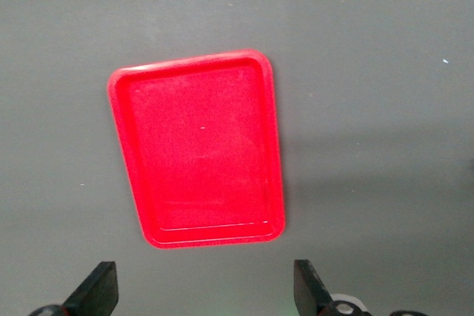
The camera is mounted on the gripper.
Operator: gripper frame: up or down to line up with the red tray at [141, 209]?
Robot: down
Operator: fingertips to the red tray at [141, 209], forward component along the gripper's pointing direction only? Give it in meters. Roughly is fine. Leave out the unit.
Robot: 0.39
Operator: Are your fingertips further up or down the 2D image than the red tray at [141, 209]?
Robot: down
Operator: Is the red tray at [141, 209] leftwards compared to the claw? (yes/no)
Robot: yes
